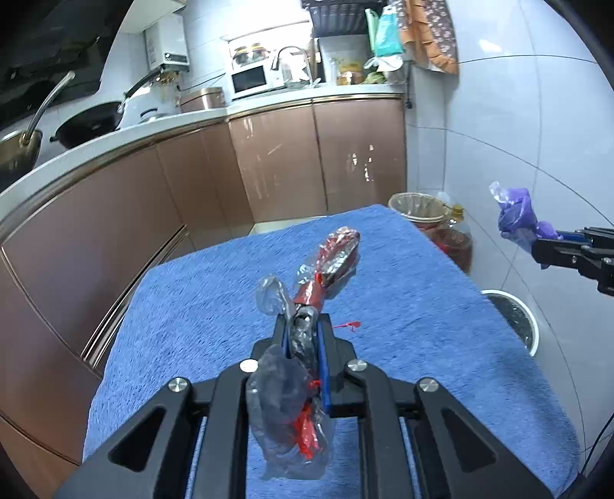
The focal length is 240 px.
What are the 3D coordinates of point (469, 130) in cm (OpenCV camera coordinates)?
(60.6, -46.6, 60.9)

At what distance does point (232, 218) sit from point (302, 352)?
111.6 cm

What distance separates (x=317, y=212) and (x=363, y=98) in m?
0.69

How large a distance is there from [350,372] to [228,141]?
4.145 ft

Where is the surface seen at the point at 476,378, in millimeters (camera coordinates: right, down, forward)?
(184, 129, 177)

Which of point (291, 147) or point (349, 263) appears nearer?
point (349, 263)

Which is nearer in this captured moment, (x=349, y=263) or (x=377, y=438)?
(x=377, y=438)

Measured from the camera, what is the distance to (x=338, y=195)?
4.120 ft

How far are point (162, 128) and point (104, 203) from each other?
0.34 meters

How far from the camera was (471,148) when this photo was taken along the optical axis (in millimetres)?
634

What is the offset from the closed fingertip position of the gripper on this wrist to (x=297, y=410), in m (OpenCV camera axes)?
(-0.002, 0.020, -0.058)

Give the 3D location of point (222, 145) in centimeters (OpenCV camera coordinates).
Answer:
(-40.0, -55.1, 100.9)

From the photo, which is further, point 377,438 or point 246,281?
point 246,281

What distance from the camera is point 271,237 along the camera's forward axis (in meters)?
0.47

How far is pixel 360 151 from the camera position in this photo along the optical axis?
1093 mm

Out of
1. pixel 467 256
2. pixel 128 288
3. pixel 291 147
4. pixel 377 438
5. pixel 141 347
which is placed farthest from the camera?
pixel 291 147

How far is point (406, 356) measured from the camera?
8.88 inches

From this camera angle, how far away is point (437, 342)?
0.750 ft

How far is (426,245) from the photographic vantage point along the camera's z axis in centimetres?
37.3

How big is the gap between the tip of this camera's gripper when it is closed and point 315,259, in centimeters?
3.5

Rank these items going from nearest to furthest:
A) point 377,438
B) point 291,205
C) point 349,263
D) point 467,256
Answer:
point 377,438
point 349,263
point 467,256
point 291,205

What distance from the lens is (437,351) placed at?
220 millimetres

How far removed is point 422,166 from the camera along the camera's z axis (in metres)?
0.93

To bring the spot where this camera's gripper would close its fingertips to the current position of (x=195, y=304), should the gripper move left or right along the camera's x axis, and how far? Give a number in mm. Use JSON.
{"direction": "left", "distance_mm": 177}

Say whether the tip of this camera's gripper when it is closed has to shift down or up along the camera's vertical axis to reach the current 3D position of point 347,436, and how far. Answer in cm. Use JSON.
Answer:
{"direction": "down", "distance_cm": 12.9}

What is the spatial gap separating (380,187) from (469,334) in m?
1.11

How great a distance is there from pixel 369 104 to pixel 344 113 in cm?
13.5
